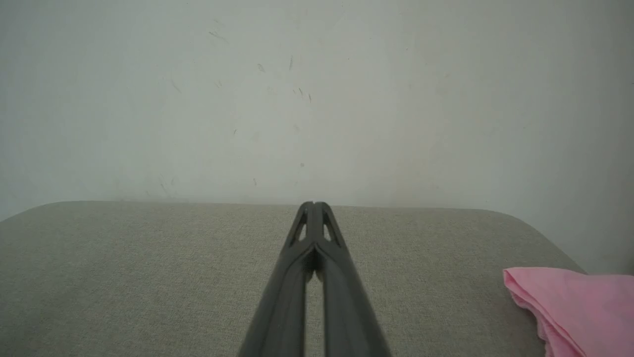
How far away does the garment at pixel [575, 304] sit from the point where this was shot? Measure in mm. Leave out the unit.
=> 202
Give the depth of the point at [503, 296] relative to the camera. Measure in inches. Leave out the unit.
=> 10.6
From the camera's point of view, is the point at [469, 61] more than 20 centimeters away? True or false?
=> True.
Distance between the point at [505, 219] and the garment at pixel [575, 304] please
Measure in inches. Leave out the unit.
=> 10.1
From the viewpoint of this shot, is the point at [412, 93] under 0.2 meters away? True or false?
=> False.
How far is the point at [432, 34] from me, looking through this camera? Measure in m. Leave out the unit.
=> 0.430
